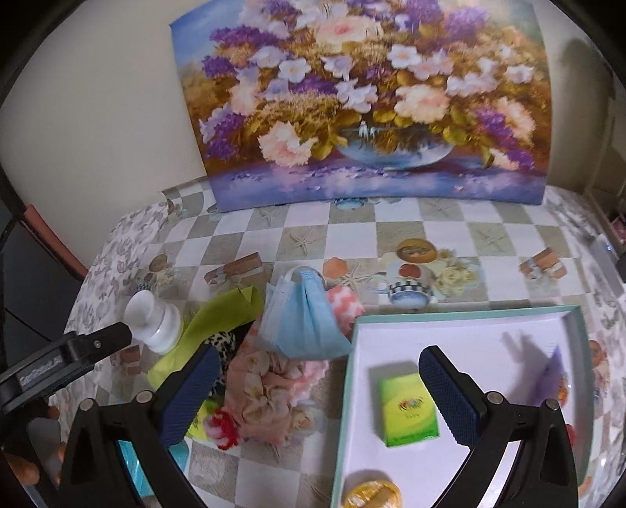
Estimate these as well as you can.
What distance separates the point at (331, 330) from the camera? It's roughly 18.7 centimeters from the lens.
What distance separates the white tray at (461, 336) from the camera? It's roughly 21.0 centimeters from the lens.
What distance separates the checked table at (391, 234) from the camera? It's roughly 30.2 centimeters from the lens.
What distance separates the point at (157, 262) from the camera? It's roughly 38.2 centimeters from the lens.
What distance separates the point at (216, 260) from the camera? It's roughly 34.5 centimeters from the lens.
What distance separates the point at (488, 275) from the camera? It's roughly 23.8 centimeters from the lens.
